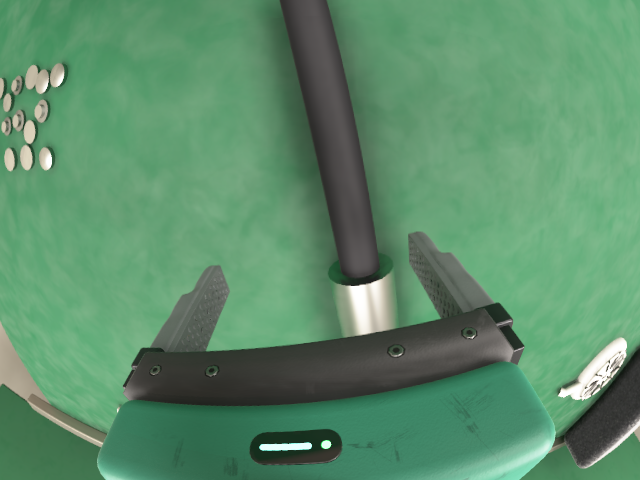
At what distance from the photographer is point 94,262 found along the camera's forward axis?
25.3 cm

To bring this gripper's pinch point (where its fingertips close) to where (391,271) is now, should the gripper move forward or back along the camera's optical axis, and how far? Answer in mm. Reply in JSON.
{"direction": "forward", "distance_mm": 49}

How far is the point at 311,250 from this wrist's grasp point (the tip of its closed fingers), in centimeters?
8.7

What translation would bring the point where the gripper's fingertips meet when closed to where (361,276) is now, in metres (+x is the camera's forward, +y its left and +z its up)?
(0.049, -0.035, -0.014)

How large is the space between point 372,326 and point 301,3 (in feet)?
0.791

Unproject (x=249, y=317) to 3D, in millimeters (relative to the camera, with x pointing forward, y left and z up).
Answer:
(282, 73, -80)

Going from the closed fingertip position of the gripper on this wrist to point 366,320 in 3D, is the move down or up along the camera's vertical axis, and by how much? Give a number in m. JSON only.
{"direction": "down", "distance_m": 0.049}

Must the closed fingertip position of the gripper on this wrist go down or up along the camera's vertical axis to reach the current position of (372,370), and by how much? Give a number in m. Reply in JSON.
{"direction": "down", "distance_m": 0.017}

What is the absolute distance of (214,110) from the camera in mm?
199

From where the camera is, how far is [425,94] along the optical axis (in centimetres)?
19.7

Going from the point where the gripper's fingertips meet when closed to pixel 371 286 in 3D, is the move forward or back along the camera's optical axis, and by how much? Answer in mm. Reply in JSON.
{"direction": "forward", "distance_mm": 40}

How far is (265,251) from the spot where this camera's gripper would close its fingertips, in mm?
98

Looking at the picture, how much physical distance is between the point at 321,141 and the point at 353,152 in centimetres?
2.2

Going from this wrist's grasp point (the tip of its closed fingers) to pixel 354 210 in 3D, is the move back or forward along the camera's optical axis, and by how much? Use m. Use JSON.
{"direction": "forward", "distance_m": 0.029}

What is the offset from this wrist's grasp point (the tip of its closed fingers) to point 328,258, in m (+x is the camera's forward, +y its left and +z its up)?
(0.090, -0.011, -0.002)

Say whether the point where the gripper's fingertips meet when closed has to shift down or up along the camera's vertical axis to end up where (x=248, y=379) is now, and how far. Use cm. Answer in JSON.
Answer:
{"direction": "down", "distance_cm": 2.2}

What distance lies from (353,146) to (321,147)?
0.021 metres

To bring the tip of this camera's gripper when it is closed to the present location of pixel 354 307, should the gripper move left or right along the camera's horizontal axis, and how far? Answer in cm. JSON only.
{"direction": "right", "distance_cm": 3.0}

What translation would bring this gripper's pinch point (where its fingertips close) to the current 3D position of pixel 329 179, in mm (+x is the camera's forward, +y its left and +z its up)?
(24, -10, 55)

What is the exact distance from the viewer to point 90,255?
0.250 meters
